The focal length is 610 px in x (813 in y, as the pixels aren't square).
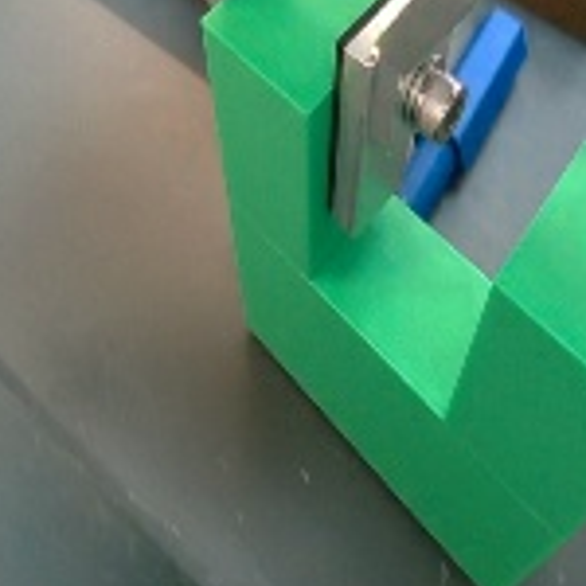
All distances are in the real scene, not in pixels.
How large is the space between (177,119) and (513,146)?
135mm

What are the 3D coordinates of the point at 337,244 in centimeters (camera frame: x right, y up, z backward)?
(1.1, 0.9, -15.4)

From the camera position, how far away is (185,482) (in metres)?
0.193

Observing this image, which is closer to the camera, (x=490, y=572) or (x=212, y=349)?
(x=490, y=572)

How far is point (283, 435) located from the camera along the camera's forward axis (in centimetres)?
20.0

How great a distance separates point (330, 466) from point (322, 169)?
9.1 cm

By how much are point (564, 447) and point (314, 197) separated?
2.39 inches

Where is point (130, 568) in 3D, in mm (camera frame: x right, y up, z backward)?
(-44, -56, -165)

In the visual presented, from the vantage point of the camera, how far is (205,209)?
0.230 meters

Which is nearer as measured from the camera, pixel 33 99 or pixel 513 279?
pixel 513 279

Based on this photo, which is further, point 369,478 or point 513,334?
point 369,478

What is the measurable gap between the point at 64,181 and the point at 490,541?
17.7cm

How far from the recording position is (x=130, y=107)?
0.247 metres

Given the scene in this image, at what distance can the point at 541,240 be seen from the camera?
0.335ft

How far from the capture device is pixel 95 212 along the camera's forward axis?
22.8cm

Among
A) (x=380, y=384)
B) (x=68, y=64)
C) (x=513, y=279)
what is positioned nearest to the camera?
(x=513, y=279)

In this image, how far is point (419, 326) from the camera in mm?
147

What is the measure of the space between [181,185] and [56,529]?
108 mm

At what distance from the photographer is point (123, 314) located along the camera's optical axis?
213 millimetres

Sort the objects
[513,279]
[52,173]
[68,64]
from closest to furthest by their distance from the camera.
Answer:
[513,279]
[52,173]
[68,64]

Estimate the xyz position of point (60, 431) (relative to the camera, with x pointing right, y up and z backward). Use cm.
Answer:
(-7.6, -3.4, -19.8)

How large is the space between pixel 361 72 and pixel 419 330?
55 millimetres

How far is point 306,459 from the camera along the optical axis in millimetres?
197
